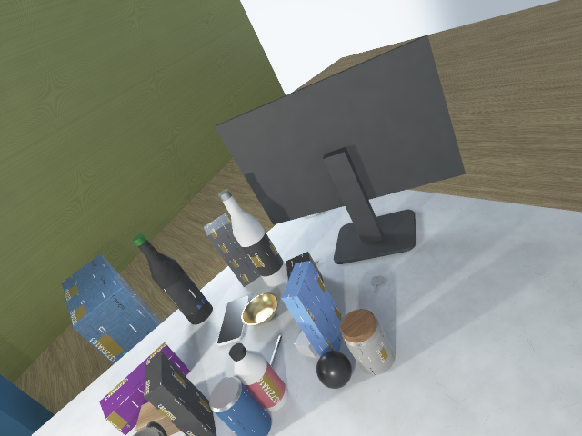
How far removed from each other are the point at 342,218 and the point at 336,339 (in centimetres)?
47.8

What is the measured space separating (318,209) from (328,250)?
0.451ft

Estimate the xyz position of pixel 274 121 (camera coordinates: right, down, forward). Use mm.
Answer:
(-39, -227, 898)

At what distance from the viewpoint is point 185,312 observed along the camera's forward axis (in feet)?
3.491

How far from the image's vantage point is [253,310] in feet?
3.299

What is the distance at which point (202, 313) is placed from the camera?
3.532 feet

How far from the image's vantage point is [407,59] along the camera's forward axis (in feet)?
2.471

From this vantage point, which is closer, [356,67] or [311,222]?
[356,67]

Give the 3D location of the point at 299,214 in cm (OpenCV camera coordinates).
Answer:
(2.4, -0.9, 104.5)

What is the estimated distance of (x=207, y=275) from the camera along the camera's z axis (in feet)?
8.445

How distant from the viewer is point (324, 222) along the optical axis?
121.7 cm

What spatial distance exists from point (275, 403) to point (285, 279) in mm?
380

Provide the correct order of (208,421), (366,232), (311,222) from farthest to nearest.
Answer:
(311,222), (366,232), (208,421)

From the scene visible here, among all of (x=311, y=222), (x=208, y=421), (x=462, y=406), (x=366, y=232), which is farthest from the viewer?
(x=311, y=222)

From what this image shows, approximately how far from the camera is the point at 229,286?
1169 mm

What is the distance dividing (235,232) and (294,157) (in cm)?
24.2

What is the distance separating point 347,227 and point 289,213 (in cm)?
18.8

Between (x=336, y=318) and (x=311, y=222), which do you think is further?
(x=311, y=222)

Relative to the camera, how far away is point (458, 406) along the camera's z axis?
0.598 metres

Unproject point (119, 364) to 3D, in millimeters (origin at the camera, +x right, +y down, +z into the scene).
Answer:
(-493, 423, 1101)

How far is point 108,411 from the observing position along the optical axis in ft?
2.798

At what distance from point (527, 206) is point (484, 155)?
1523 mm
